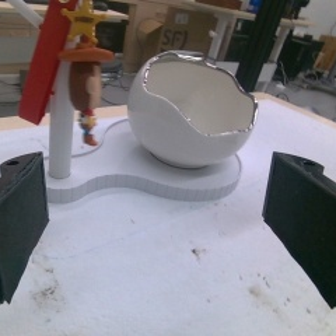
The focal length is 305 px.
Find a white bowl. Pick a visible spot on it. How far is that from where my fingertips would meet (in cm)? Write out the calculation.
Where the fingertips would meet: pixel (155, 188), depth ≈ 11.4 cm
White bowl: pixel (193, 111), depth ≈ 37.4 cm
Ahead = object depth − fingertip depth = 37.4 − 11.4 = 26.0 cm
Right of the fingertips ≈ 7.0 cm
Down from the fingertips ≈ -7.7 cm
Straight-line distance = √(ahead² + right² + down²) = √(26.0² + 7.0² + (-7.7)²) = 28.0 cm
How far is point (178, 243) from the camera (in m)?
0.253
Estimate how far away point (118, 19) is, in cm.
151.8
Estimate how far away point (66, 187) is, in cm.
27.1
